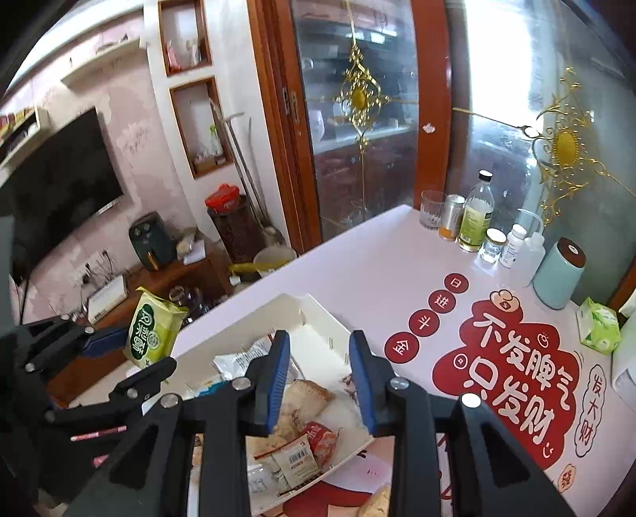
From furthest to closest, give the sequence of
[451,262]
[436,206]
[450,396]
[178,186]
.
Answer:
[178,186]
[436,206]
[451,262]
[450,396]

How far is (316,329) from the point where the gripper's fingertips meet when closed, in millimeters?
274

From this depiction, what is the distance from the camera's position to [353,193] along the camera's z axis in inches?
37.26

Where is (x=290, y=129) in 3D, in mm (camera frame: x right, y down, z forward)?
(-132, -675, 991)

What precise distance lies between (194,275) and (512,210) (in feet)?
4.71

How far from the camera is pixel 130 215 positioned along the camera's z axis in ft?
3.77

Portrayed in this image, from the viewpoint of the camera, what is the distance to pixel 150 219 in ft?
3.67

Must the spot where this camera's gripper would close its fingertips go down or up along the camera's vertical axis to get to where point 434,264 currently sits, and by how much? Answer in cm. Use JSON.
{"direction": "up", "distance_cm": 5.8}

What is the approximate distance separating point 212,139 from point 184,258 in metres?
0.76

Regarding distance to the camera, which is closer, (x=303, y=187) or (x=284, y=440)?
(x=284, y=440)

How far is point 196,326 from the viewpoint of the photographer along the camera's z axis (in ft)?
1.43

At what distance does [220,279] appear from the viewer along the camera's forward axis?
136.5 centimetres

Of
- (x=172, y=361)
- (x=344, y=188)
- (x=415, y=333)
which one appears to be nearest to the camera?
(x=172, y=361)

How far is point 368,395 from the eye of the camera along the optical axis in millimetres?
72

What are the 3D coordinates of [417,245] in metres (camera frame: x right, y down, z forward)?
(0.236, -0.067, 0.550)

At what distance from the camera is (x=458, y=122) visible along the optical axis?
17.42 inches

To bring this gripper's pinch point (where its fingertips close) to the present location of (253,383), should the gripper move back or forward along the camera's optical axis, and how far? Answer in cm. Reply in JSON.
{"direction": "back", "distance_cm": 4.9}

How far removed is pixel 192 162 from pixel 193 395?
1370 millimetres

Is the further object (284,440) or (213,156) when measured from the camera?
(213,156)

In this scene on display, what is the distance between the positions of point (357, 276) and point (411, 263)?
12.8 centimetres

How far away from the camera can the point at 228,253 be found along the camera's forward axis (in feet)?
4.77

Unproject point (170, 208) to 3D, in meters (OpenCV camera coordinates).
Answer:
(-0.945, -0.413, 1.305)

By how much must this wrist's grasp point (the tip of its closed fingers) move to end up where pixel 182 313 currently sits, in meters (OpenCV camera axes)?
(-0.095, -0.009, 0.019)

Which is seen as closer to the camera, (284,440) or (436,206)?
(284,440)

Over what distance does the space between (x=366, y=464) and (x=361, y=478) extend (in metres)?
0.02

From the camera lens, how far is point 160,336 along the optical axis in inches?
5.41

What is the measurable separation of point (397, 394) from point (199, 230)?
161.9 centimetres
